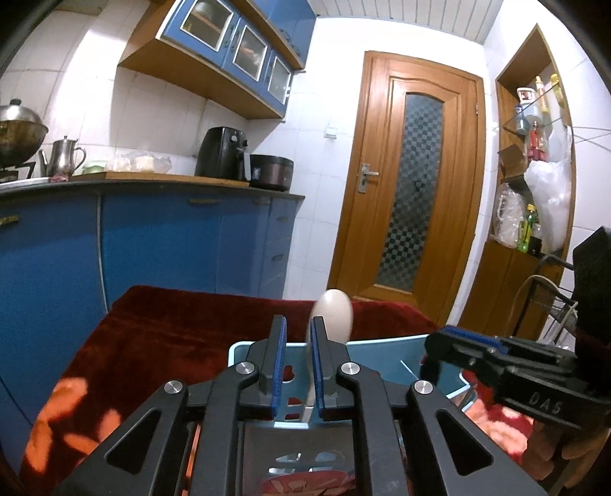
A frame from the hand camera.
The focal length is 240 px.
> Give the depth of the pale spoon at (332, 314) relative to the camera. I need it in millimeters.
131
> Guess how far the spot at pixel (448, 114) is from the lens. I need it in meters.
1.048
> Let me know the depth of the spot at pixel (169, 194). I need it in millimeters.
554
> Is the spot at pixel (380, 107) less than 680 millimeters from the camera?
Nope
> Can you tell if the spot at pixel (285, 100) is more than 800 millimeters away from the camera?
Yep
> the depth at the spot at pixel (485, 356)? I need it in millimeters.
97
